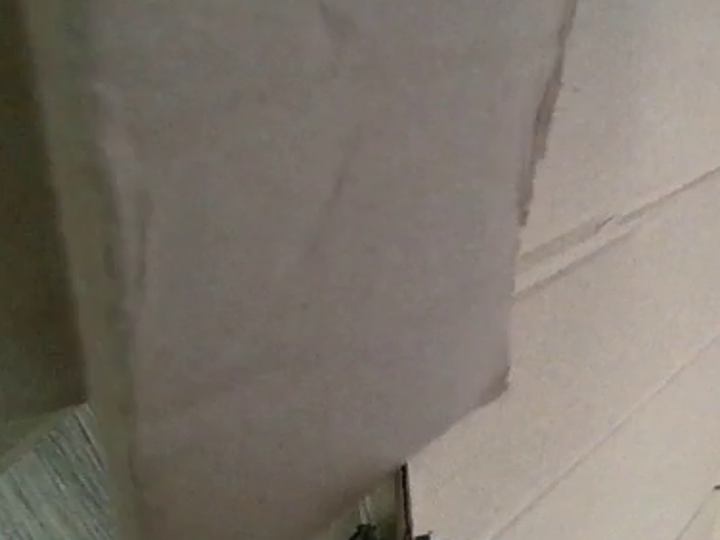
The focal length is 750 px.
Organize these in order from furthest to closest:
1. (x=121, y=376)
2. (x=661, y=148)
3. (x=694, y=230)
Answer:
1. (x=694, y=230)
2. (x=661, y=148)
3. (x=121, y=376)

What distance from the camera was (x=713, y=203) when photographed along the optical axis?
178 millimetres

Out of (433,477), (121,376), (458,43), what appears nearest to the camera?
(121,376)

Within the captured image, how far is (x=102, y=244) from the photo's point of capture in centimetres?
6.2

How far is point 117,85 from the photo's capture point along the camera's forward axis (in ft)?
0.192

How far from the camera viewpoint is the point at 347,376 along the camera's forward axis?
8.4 cm

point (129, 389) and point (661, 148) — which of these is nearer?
point (129, 389)

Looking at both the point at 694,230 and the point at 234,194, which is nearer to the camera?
the point at 234,194

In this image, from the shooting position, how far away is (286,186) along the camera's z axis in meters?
0.072

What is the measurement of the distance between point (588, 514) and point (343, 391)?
0.117 m

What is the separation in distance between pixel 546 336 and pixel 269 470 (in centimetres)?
7.6

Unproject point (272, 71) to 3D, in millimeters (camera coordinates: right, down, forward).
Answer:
(-8, -17, 67)

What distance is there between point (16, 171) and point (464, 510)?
0.318 ft

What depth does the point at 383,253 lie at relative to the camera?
0.084 meters

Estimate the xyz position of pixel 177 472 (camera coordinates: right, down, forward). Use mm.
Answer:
(-17, 19, 71)

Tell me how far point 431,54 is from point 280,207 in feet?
0.086

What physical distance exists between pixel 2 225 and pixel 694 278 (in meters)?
0.162

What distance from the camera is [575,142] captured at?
13.0 cm

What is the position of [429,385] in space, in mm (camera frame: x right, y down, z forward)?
(9, 15, 98)

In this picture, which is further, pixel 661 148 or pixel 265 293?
pixel 661 148

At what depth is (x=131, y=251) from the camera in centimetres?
6.2

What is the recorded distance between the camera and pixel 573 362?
0.150 metres

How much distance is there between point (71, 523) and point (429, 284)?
0.213 feet
